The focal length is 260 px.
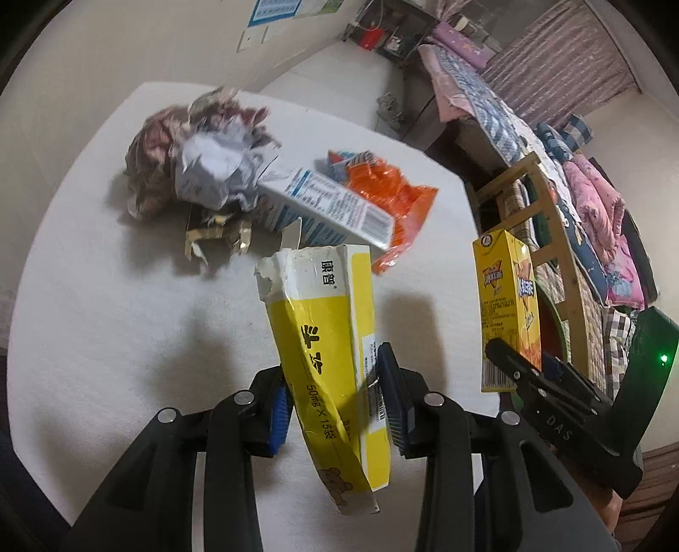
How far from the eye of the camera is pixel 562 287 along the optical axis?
2.096ft

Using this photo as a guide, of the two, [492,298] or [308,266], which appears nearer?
[308,266]

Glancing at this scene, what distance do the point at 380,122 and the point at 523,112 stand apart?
232.1cm

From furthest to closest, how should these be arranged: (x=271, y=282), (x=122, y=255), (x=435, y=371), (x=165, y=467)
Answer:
1. (x=435, y=371)
2. (x=122, y=255)
3. (x=271, y=282)
4. (x=165, y=467)

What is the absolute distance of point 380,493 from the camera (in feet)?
0.559

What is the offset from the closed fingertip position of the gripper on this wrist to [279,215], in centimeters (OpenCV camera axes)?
(-4.2, -8.5, 4.5)

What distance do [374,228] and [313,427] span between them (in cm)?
14.4

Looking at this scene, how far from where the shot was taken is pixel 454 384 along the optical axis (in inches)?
9.47

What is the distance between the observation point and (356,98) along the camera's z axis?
3.896 feet

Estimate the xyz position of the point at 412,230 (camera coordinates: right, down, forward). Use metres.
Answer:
(0.077, -0.060, 0.268)

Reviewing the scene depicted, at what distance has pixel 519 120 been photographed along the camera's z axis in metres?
1.215

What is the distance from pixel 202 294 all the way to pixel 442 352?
22.7 centimetres

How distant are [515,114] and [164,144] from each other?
2.092 m

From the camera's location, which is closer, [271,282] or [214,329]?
[271,282]

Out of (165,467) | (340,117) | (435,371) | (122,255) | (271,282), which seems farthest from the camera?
(340,117)

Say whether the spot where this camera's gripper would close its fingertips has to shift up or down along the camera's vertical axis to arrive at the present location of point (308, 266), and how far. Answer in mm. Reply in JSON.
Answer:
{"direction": "up", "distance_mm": 42}

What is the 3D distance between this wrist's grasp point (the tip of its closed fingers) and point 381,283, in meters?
0.123

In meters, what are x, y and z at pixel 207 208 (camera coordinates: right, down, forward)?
(-0.090, -0.053, 0.155)

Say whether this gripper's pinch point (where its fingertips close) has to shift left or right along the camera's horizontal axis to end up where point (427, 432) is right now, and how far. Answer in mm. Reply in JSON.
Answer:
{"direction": "right", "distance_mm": 26}

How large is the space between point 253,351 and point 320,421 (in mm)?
105

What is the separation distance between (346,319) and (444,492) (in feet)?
0.209

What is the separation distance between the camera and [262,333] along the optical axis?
18.0 centimetres

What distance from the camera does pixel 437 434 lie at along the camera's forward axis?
6.3 cm

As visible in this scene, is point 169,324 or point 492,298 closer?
point 169,324

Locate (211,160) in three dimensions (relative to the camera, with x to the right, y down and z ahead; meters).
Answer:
(-0.071, -0.070, 0.119)

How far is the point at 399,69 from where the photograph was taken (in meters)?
1.794

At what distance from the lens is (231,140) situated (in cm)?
14.7
